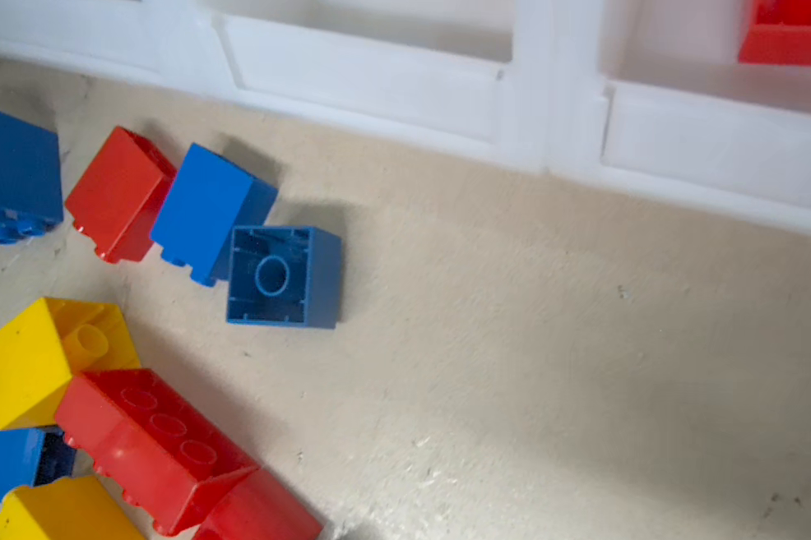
camera to the long red lego at x=175, y=465 distance pls
(Unit: millimeters)
184 mm

Before I go further, how long is the long red lego at x=175, y=465? (Unit: millimeters)
65 mm

